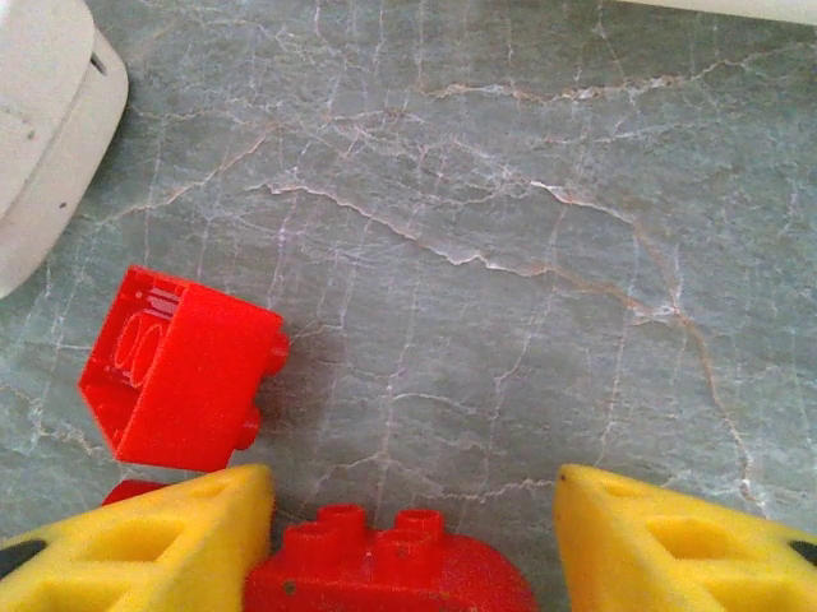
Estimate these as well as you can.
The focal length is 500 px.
the red brick at <180, 370> real width: 31 mm
the clock at <37, 121> vs the red brick at <180, 370> farther: The clock
